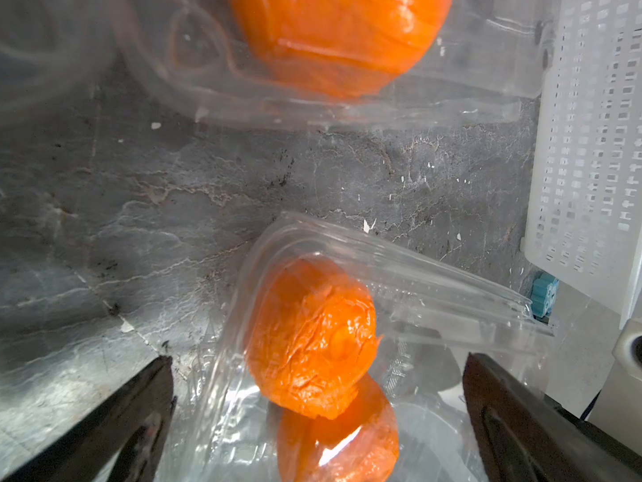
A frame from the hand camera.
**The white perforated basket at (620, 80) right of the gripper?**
yes

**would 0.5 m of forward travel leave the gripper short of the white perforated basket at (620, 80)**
no

